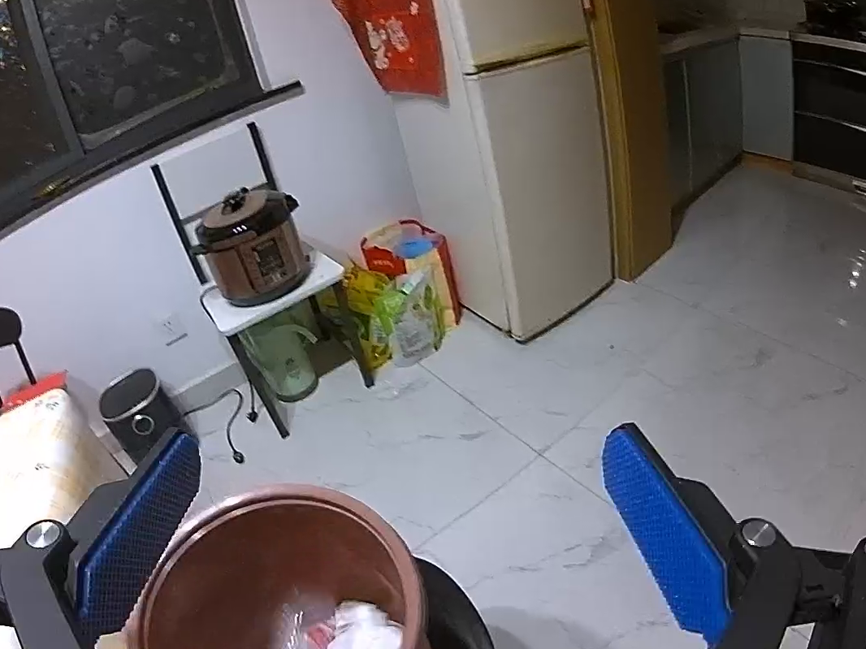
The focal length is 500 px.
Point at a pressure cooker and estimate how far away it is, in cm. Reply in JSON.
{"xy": [248, 239], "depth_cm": 123.0}
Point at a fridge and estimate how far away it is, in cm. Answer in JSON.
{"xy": [505, 157], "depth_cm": 128.9}
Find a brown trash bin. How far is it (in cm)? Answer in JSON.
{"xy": [266, 547], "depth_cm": 43.7}
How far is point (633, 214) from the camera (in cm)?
158.7
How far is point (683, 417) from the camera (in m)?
1.15
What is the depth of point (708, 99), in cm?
191.5
